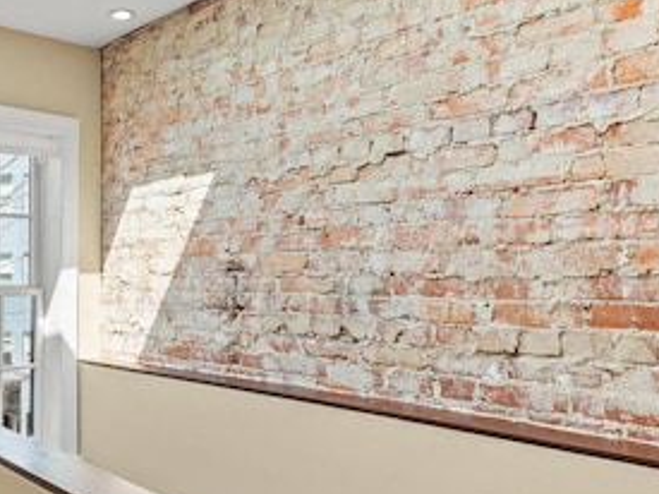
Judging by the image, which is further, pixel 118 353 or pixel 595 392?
pixel 118 353

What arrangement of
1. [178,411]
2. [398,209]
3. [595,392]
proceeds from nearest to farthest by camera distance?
[595,392] → [398,209] → [178,411]

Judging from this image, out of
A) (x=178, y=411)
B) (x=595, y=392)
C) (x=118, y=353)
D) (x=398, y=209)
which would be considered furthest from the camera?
(x=118, y=353)

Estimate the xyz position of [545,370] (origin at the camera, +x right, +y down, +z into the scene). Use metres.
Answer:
(0.50, 0.30, 1.93)

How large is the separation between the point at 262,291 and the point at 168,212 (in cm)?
66

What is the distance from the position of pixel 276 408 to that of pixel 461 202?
0.86m

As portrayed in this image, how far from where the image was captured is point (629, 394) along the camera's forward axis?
1.80 meters

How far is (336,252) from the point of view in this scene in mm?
2390

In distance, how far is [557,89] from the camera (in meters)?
1.95

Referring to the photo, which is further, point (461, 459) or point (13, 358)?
point (13, 358)

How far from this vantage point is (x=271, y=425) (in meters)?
2.37

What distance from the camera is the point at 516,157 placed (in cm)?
201

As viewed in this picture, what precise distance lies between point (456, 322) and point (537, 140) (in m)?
0.51

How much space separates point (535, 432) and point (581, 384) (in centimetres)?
15

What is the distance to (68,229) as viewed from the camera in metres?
3.24

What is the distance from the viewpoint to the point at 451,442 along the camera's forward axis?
1.95 meters

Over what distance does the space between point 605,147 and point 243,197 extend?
1253mm

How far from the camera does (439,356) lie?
83.6 inches

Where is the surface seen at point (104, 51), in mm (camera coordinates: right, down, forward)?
(-1084, -940, 3378)

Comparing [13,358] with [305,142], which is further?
[13,358]

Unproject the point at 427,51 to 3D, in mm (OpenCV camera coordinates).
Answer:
(256, -552, 2201)

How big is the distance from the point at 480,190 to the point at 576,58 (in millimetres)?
379

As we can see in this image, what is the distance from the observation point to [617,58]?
186 cm
